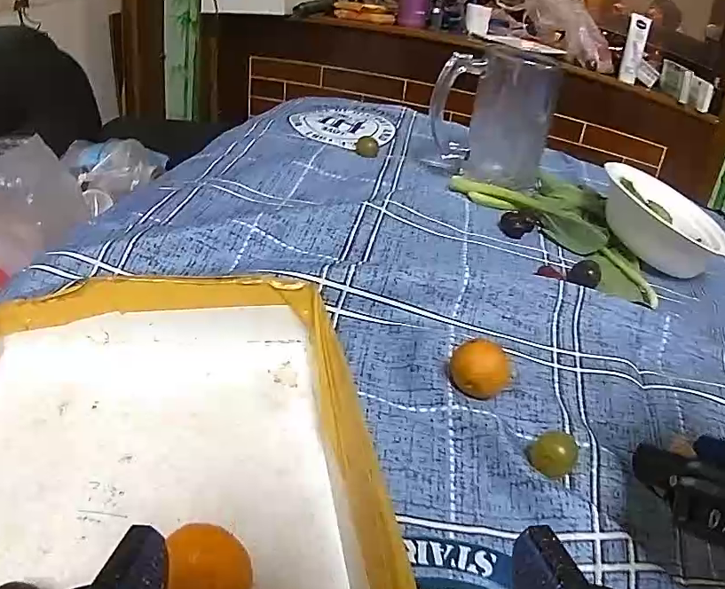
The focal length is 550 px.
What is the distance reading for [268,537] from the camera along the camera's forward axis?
0.203 meters

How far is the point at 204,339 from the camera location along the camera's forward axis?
284mm

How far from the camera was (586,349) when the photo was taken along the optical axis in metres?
0.338

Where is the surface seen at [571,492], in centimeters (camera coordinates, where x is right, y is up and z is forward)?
(9.9, -8.9, 22.8)

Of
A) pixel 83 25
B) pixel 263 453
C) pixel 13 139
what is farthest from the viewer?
pixel 83 25

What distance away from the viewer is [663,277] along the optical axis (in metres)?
0.448

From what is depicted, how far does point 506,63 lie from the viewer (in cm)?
46.1

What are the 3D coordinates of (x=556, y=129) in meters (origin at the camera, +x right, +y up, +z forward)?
(0.416, 0.367, 1.095)

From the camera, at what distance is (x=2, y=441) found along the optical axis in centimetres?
21.3

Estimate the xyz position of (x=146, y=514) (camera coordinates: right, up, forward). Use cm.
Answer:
(-9.0, -8.9, 20.1)

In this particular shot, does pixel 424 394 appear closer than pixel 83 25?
Yes

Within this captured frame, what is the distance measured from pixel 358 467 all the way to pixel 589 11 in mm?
1277

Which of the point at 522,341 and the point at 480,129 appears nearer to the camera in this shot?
the point at 522,341

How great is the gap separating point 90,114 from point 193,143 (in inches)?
12.06

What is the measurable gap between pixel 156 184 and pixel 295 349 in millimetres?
258

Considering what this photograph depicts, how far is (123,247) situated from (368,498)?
25.4cm

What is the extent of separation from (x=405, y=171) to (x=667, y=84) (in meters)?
0.886

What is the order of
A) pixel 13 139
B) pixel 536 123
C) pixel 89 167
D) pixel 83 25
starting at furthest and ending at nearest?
pixel 83 25
pixel 89 167
pixel 13 139
pixel 536 123

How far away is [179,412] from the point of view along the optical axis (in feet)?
0.822

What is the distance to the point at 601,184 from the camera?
607mm

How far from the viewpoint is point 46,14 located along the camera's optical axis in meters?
1.177

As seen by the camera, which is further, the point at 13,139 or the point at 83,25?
the point at 83,25

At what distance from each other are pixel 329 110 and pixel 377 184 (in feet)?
0.699
